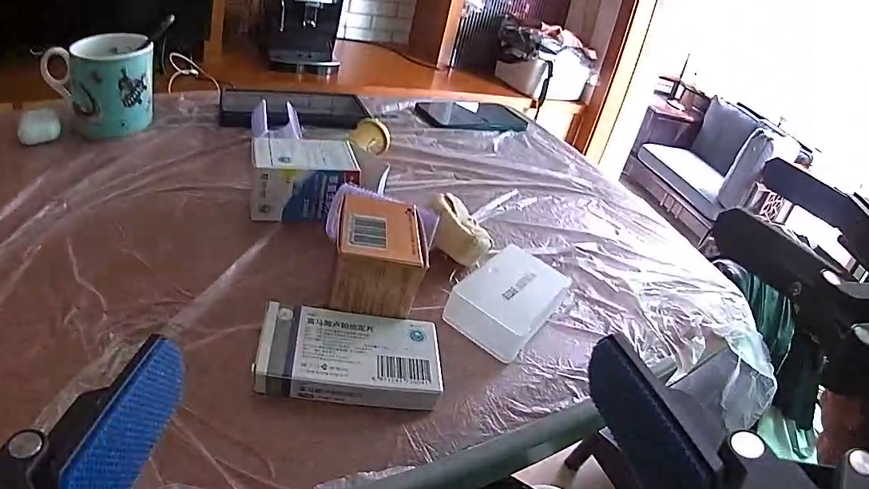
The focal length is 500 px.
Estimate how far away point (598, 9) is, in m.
1.697
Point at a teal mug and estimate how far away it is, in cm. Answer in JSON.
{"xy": [109, 87], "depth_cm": 37.5}
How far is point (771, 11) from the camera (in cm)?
210.2
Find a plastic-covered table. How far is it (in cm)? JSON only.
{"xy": [69, 263], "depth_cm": 26.8}
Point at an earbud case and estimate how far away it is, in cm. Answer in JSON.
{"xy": [37, 127], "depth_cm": 36.9}
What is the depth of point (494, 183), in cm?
46.6
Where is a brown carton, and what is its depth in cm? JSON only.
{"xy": [377, 259], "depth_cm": 25.1}
